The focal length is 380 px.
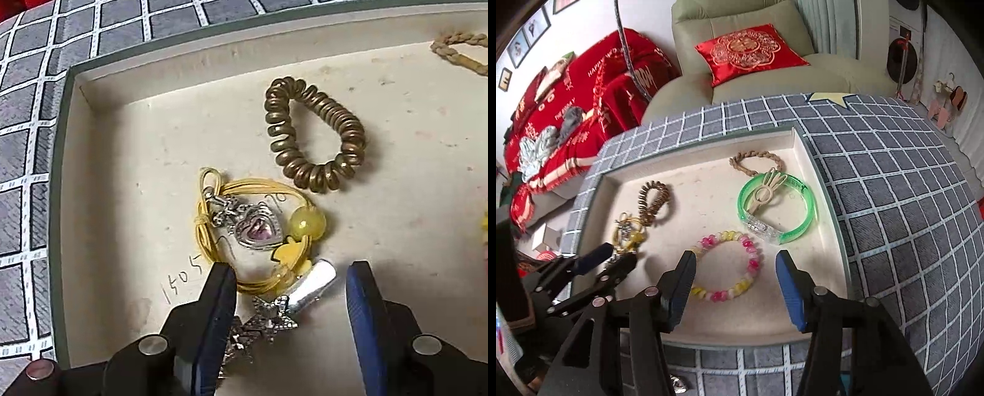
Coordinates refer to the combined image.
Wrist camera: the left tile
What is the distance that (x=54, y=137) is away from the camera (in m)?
0.147

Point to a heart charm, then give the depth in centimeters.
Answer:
[256, 225], 14.7 centimeters

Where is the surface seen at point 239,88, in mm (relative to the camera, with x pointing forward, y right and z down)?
(194, -3, -57)

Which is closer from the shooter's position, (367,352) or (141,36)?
(367,352)

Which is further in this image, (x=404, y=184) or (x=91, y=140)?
(x=91, y=140)

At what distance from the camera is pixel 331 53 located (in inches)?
7.87

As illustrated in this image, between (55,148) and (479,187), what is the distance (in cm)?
18.4

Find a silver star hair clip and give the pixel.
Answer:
(281, 312)

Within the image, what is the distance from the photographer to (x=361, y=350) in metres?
0.088

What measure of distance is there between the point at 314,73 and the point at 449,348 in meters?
0.160

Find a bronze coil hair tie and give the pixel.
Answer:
(313, 144)

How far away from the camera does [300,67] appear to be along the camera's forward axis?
0.651 ft

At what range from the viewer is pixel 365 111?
0.178 metres

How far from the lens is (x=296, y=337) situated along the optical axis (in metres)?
0.129

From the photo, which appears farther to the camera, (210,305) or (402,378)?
(210,305)

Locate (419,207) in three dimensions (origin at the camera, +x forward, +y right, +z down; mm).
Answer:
(148, 73, 4)

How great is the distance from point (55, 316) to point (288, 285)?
0.080 meters

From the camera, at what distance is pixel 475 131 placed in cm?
16.6

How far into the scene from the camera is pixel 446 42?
20.1 centimetres

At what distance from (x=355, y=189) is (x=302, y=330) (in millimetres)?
63
